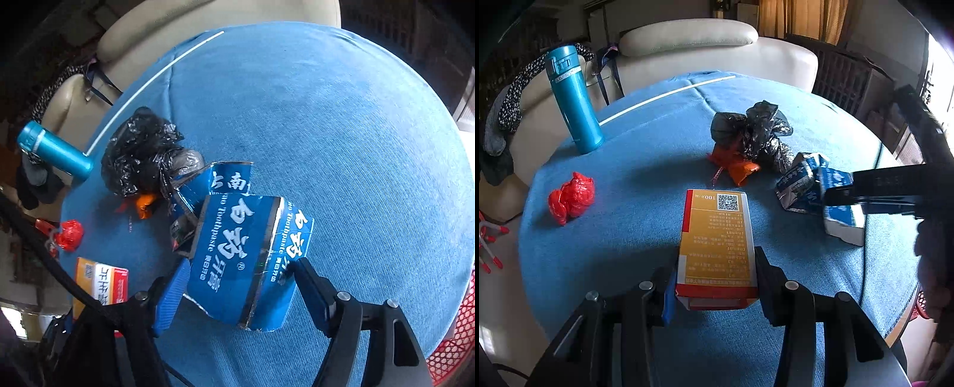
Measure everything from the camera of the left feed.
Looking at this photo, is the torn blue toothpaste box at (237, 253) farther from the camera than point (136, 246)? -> no
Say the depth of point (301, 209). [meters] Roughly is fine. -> The camera is 0.15 meters from point (301, 209).
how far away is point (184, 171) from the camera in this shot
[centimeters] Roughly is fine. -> 16 centimeters or so.
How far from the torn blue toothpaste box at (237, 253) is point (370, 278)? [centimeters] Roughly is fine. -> About 11 centimeters.
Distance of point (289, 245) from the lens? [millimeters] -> That's 110 millimeters.
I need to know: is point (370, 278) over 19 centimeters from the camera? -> no
